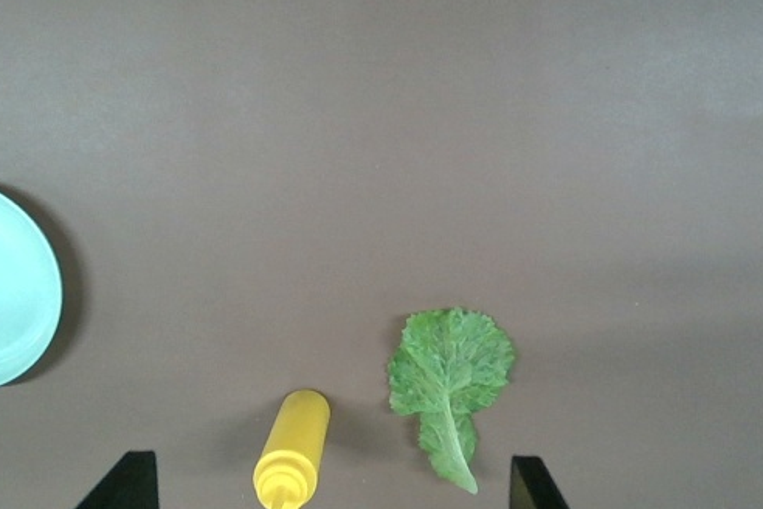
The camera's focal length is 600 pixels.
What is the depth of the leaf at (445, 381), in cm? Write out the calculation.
Real size ~ 13.7 cm
Opposite edges: (426, 450), (465, 311)
Size in pixels = sqrt((465 - 426)**2 + (450 - 311)**2) = 144 px
Distance = focal length * real size / size in pixels = 600 * 13.7 / 144 = 57.1 cm
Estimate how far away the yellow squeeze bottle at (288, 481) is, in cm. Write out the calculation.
Real size ~ 4.5 cm
Opposite edges: (255, 483), (317, 481)
Size in pixels = sqrt((317 - 255)**2 + (483 - 481)**2) = 62 px
Distance = focal length * real size / size in pixels = 600 * 4.5 / 62 = 43.5 cm
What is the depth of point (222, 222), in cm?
55.4
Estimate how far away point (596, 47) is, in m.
0.532
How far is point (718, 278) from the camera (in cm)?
56.0
